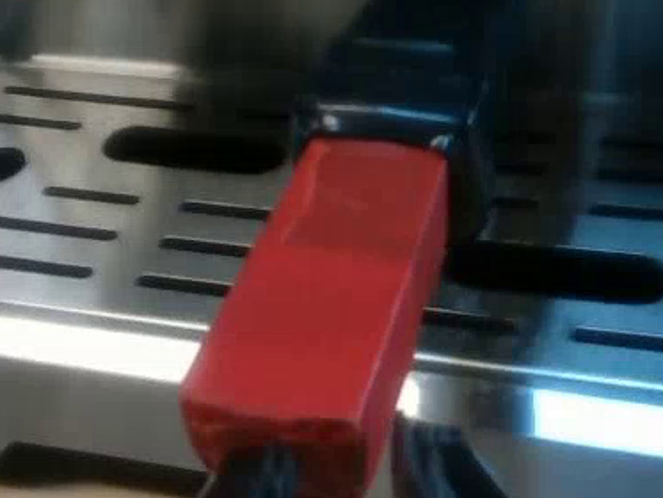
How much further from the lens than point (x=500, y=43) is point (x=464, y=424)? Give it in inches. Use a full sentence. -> Taking point (x=500, y=43) as the reference, point (x=464, y=424) is farther away by 2.2 in.
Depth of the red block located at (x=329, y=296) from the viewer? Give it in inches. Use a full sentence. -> The red block located at (x=329, y=296) has a depth from the camera of 5.2 in.
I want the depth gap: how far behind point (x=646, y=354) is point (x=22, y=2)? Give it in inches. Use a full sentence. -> Subtracting the depth of point (x=646, y=354) from that of point (x=22, y=2) gives 4.5 in.
